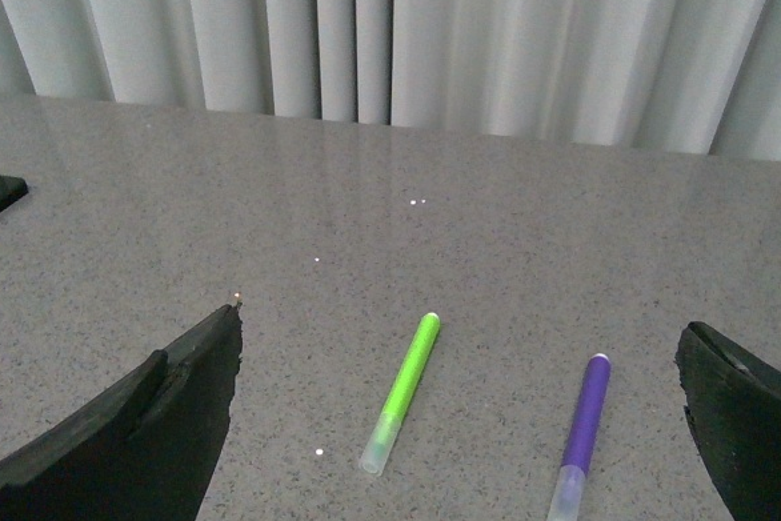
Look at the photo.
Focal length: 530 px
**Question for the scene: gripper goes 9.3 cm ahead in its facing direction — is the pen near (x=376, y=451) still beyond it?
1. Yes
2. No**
1

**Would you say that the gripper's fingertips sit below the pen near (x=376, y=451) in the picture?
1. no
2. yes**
1

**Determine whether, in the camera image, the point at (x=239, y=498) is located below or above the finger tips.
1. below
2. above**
1

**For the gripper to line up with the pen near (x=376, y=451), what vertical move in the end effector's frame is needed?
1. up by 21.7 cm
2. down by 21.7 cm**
2

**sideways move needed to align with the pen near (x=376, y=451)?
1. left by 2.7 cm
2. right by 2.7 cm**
1

